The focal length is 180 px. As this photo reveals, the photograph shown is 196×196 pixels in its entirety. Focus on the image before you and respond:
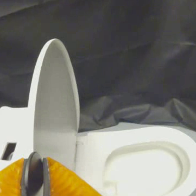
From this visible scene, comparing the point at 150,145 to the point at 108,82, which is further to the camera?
the point at 108,82

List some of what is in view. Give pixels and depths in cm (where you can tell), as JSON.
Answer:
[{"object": "white model toilet bowl", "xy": [147, 167]}, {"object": "white oval plastic toilet lid", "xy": [56, 102]}, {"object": "flat white tank block", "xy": [0, 148], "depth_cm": 36.8}]

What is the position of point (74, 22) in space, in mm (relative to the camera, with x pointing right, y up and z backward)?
(-87, 409, -753)

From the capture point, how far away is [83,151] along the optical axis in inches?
21.79

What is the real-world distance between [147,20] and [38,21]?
0.551m

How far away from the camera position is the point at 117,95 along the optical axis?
1.131 metres

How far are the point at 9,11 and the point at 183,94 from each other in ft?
3.806

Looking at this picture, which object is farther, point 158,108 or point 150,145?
point 158,108

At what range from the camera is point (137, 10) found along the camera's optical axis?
0.745 m

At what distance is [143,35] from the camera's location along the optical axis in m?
0.851

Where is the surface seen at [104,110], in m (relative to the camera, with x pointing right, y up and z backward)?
(0.048, -0.097, -1.208)

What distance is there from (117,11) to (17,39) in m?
0.532

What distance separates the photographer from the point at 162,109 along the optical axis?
3.894ft

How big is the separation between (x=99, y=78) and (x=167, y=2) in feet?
2.103

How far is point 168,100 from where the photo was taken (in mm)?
1135

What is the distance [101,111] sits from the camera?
47.62 inches

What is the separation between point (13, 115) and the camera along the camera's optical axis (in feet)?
1.537

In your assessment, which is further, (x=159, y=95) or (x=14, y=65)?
(x=159, y=95)
